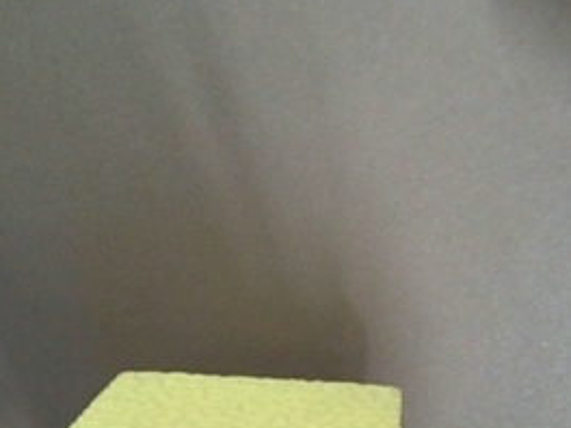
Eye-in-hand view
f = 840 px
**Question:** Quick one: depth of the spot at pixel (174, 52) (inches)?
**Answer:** about 7.4 in

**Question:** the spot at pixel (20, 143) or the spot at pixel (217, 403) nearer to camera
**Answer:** the spot at pixel (217, 403)

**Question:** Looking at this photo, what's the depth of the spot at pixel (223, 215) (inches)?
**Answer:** about 7.5 in

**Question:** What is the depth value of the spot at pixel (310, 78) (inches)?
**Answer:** about 7.3 in

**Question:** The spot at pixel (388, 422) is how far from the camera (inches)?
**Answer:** about 5.7 in

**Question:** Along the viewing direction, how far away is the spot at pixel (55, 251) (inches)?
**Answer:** about 7.7 in

